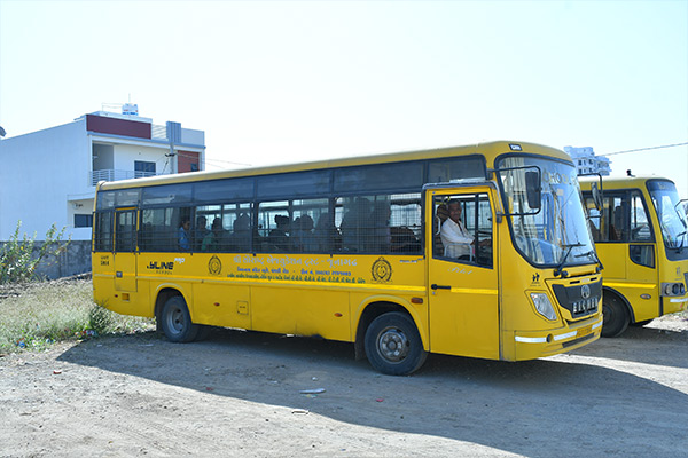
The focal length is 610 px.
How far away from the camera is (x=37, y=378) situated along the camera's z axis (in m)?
8.55

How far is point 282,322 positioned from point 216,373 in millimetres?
1364

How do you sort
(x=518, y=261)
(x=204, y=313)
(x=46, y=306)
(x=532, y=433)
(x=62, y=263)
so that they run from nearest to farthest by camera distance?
(x=532, y=433), (x=518, y=261), (x=204, y=313), (x=46, y=306), (x=62, y=263)

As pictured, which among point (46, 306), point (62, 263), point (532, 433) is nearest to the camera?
point (532, 433)

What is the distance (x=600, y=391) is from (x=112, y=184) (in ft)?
32.7

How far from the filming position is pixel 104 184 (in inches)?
511

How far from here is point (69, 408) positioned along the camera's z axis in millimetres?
7031

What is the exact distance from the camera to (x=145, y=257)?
11.8m

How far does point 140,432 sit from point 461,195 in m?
4.54

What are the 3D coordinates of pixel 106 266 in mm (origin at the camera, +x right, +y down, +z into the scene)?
(-4945, 774, 12602)

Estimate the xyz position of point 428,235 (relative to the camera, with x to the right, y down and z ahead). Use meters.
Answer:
(1.09, 0.08, 7.81)

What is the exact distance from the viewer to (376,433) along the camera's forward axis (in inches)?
234

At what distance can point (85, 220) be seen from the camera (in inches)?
1508

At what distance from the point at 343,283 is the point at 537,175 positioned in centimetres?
323

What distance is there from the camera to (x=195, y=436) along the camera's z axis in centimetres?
592

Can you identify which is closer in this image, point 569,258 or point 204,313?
point 569,258

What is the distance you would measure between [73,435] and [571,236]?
6111 mm

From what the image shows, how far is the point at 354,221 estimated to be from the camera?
28.2 feet

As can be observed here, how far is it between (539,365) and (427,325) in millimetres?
2096

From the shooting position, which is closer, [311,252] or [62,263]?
[311,252]

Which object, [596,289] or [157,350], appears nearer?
[596,289]

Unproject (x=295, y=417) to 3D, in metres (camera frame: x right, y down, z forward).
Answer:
(-0.52, 2.03, 6.51)

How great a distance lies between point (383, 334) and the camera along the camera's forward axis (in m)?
8.39
